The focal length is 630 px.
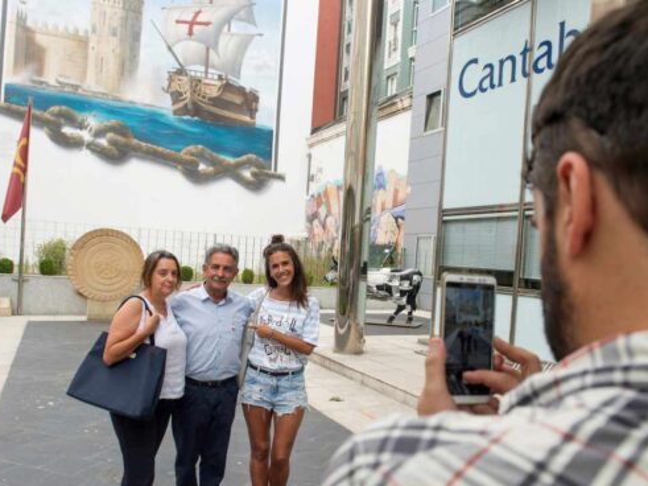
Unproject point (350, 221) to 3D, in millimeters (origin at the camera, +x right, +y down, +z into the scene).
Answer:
(375, -307, 8937)

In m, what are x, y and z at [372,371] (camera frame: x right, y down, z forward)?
(0.61, 1.60, 7.88)

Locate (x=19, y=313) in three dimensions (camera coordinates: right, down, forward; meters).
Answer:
(-6.34, 1.47, 13.50)

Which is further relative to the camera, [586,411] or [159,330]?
[159,330]

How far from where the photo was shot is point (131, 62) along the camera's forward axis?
29.8 meters

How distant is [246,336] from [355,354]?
5551 mm

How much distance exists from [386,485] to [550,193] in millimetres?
379

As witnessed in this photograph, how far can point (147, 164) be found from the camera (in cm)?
2963

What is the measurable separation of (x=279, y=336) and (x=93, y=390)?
40.9 inches

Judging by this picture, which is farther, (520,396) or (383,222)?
(383,222)

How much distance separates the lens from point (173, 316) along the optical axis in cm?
356

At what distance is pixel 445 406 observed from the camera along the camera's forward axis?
0.94m

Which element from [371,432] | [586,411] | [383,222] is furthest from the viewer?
[383,222]

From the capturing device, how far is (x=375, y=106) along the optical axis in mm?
9078

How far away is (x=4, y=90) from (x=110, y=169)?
5.11 m

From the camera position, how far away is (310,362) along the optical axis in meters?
9.11

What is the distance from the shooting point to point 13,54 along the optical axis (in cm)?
2711

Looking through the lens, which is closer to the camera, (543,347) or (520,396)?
(520,396)

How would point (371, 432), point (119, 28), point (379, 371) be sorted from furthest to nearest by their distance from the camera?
point (119, 28), point (379, 371), point (371, 432)

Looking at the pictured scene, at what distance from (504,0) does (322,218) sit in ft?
79.8

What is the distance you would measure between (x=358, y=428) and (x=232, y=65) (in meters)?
28.5

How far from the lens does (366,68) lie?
354 inches

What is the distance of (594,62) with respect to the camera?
691mm
